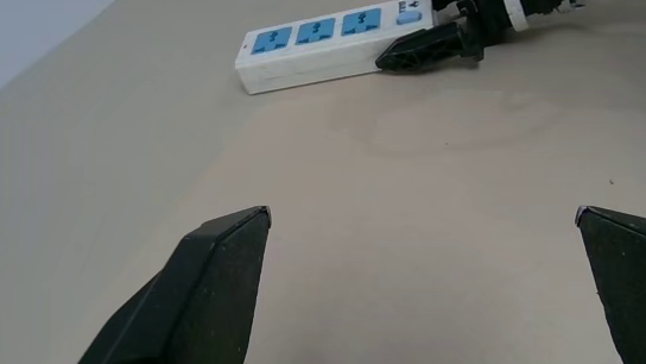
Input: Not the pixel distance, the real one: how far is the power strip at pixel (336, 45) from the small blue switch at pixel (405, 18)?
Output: Approximately 6.1 centimeters
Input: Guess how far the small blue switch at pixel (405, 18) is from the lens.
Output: Approximately 37.7 centimeters
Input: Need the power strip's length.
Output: Approximately 17.1 centimeters
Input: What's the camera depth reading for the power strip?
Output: Approximately 38.9 centimeters
